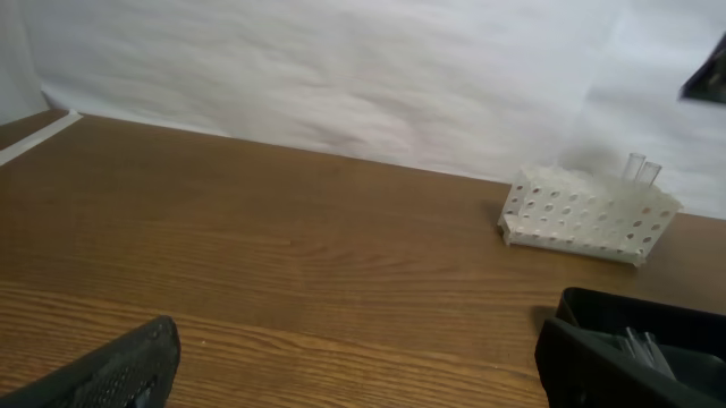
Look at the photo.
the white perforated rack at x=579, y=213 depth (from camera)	17.6 in
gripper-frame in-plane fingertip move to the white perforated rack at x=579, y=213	Right: 10.0 in / down: 5.3 in
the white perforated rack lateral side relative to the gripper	Right
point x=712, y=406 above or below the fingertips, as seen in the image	Below
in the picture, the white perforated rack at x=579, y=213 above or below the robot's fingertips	Above
